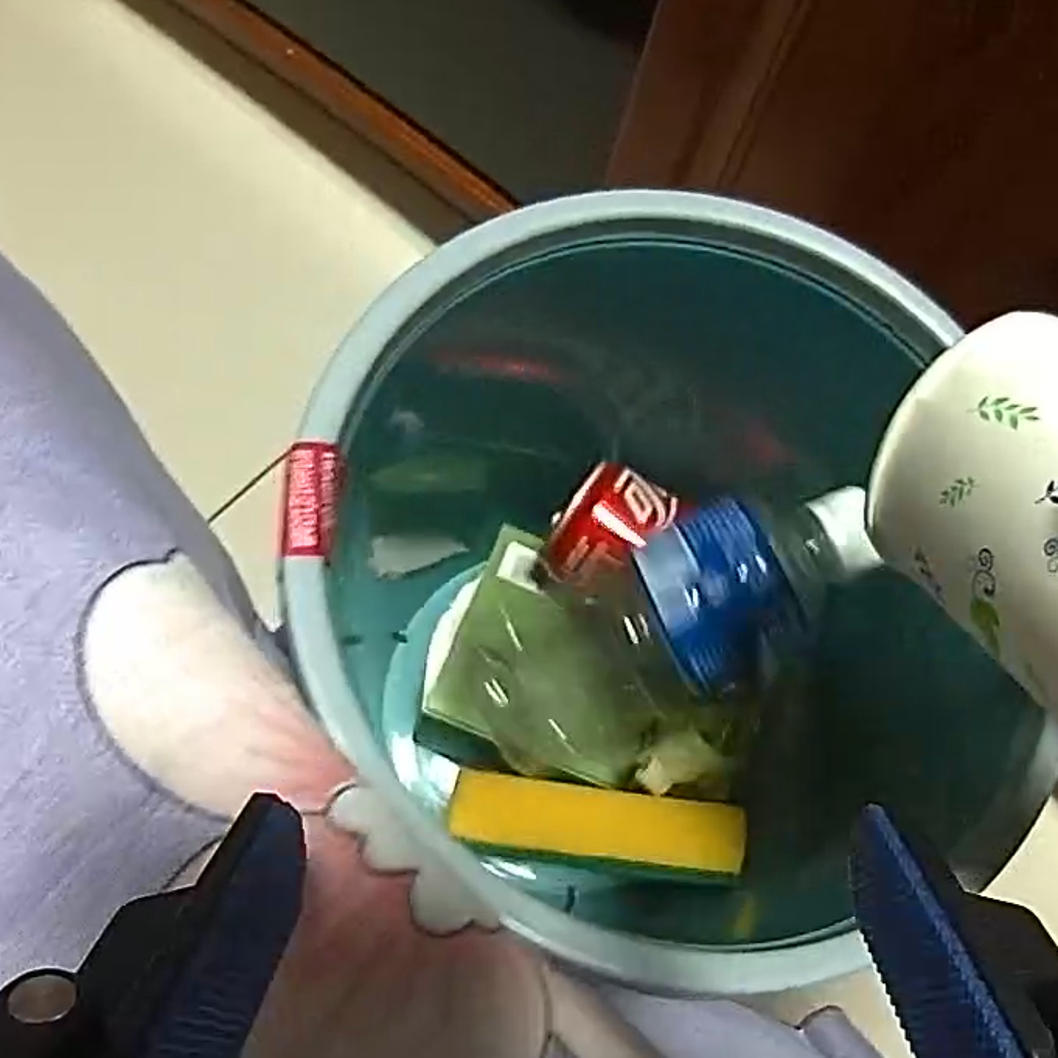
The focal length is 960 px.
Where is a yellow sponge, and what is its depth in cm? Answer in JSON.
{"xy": [600, 827], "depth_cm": 34.6}
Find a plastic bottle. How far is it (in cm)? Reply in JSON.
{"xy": [724, 575], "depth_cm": 37.0}
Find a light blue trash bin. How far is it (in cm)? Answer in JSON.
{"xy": [351, 373], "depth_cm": 24.4}
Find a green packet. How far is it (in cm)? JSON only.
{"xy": [553, 684], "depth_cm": 40.5}
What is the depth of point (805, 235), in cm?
29.0
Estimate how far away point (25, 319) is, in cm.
20.4
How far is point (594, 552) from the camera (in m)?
0.395
